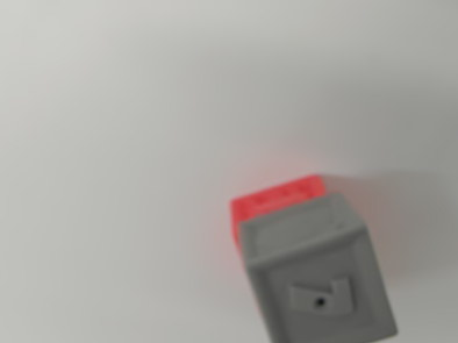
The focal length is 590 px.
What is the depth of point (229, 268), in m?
0.366
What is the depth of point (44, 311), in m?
0.377
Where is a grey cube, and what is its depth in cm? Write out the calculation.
Position in the image: (307, 251)
Edge pixels: (257, 295), (375, 260)
Span in the image = √((375 − 257)² + (295 − 260)²) = 123 px
Actual span ≈ 5.2 cm
Distance from the camera = focal length × actual span / span in the image = 590 × 5.2 / 123 = 24.9 cm
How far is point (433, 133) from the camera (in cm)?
33.7
